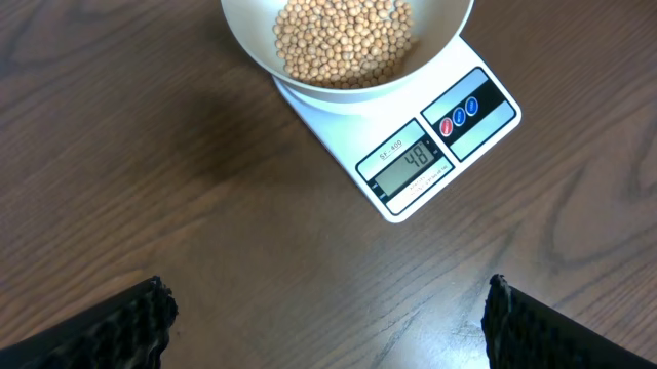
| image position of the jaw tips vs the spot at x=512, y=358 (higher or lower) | higher |
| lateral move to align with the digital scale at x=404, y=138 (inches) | right by 2.5 |
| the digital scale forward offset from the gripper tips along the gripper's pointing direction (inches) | 8.0 |
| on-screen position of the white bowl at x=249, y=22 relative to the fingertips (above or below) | above |
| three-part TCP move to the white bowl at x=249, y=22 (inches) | left by 2.4, up by 2.8, forward by 8.1 |
